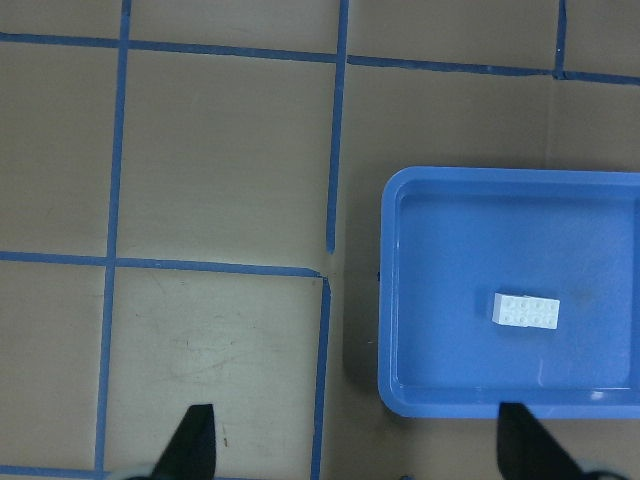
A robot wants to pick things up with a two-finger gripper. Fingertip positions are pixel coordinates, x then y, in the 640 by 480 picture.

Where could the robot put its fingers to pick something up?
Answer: [[519, 333], [523, 285]]

